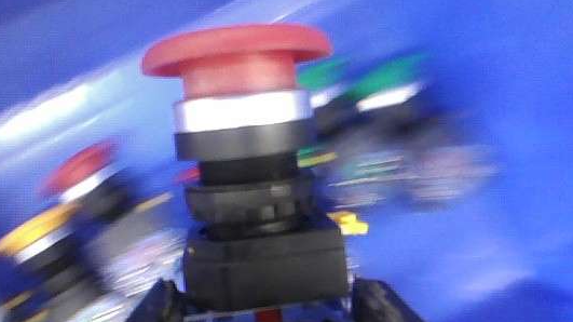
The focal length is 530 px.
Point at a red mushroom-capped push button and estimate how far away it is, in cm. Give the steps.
Pixel: (237, 59)
Endpoints: (143, 69), (331, 51)
Span in the image = √((331 − 143)² + (69 − 51)²) = 189 px
Physical span ≈ 3.7 cm
Depth = focal length × physical span ÷ span in the image = 530 × 3.7 ÷ 189 = 10.4 cm
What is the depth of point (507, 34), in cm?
21.4
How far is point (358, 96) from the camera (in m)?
0.274
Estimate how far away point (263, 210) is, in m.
0.100
